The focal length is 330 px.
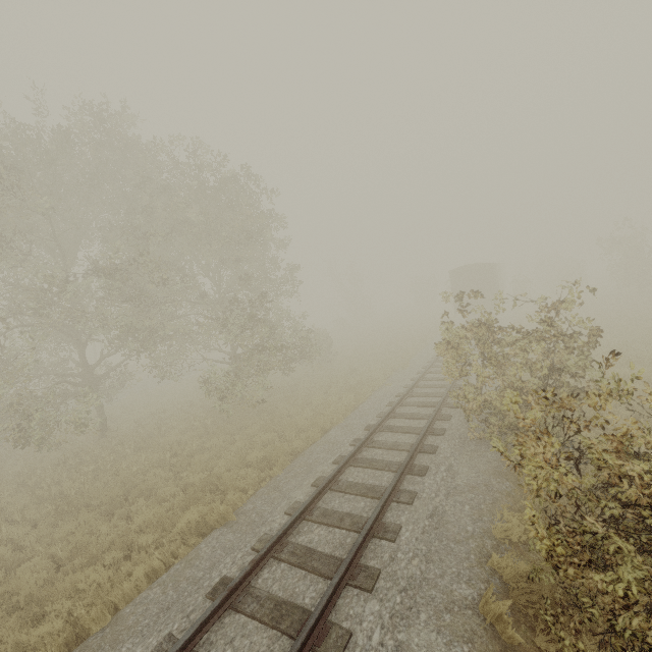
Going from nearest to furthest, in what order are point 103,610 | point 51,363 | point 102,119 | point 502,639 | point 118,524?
point 502,639
point 103,610
point 118,524
point 102,119
point 51,363

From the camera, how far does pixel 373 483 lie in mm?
7609

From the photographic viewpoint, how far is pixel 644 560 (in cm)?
342

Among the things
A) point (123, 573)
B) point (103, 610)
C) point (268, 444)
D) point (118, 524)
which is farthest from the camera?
point (268, 444)

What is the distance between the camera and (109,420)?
1872cm

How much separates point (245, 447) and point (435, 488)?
7.37 meters

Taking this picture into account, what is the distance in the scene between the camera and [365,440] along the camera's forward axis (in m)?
9.43

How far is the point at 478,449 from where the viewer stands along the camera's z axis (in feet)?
27.9

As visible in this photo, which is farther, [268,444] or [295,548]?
[268,444]

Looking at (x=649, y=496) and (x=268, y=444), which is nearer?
(x=649, y=496)

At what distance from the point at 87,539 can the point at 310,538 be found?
5666 mm

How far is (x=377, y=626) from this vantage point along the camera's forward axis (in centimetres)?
441

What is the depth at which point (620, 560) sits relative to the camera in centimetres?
337

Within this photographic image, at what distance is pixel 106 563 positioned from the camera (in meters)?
7.16

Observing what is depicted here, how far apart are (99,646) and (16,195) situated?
12.2 metres

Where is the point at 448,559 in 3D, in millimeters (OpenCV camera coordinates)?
(2027, 3860, 5383)

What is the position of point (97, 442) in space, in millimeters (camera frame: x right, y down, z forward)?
(-10655, 5434, 15188)

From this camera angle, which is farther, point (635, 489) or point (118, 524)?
point (118, 524)

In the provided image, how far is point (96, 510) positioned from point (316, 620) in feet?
26.3
